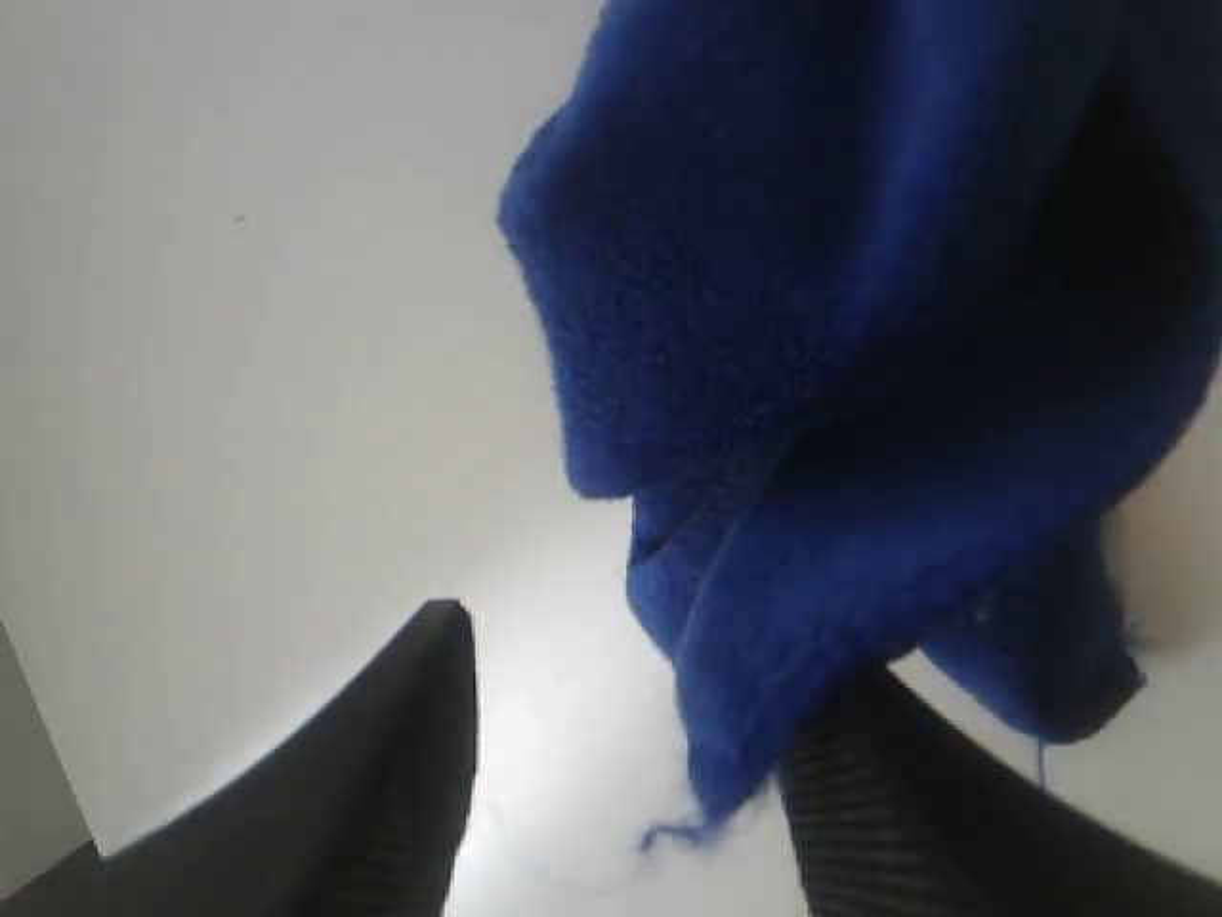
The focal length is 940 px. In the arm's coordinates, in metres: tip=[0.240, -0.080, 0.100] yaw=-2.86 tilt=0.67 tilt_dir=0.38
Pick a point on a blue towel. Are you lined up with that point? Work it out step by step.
Blue towel: pixel (867, 258)
Spot straight below the gripper: (881, 451)
Offset right in the image ≈ 0.016 m
Offset up in the image ≈ 0.051 m
Image right, in the arm's axes = (cos(yaw), sin(yaw)) = (cos(-2.86), sin(-2.86)) = (-0.961, -0.278)
Image up, in the arm's axes = (-sin(yaw), cos(yaw)) = (0.278, -0.961)
Move = offset right × image right + offset up × image up = 0.016 × (-0.961, -0.278) + 0.051 × (0.278, -0.961) = (-0.001, -0.053) m
New position = tip + move = (0.240, -0.080) + (-0.001, -0.053) = (0.239, -0.133) m
Distance to move = √((-0.001)² + (-0.053)²) = 0.053 m
Lined up (within 0.02 m)? 0.053 ≥ 0.02, so no
